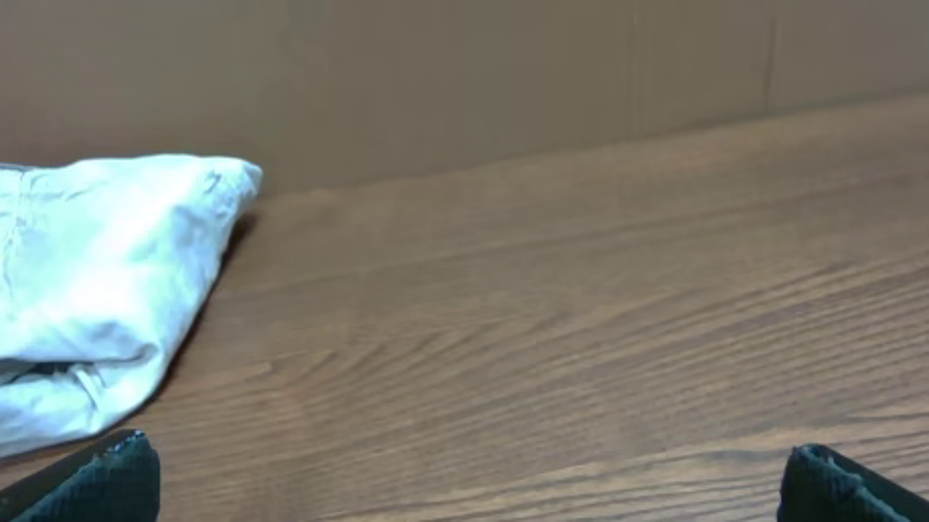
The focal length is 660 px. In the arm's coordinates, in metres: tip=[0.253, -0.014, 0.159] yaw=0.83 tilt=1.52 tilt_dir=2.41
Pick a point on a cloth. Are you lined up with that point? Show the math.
Cloth: at (7, 344)
Where the gripper would land if it went straight down: below the image
Error right in the image ≈ -0.267 m
Error up in the image ≈ 0.212 m
Image right, in the arm's axes = (cos(yaw), sin(yaw)) = (cos(0.83), sin(0.83)) = (0.675, 0.738)
Image up, in the arm's axes = (-sin(yaw), cos(yaw)) = (-0.738, 0.675)
Move = error right · image right + error up · image up = -0.267 · (0.675, 0.738) + 0.212 · (-0.738, 0.675) = (-0.337, -0.054) m
Goal = tip + move = (0.253, -0.014) + (-0.337, -0.054) = (-0.084, -0.068) m
Distance to move = √((-0.337)² + (-0.054)²) = 0.341 m
Lined up (within 0.02 m)? 0.341 ≥ 0.02, so no
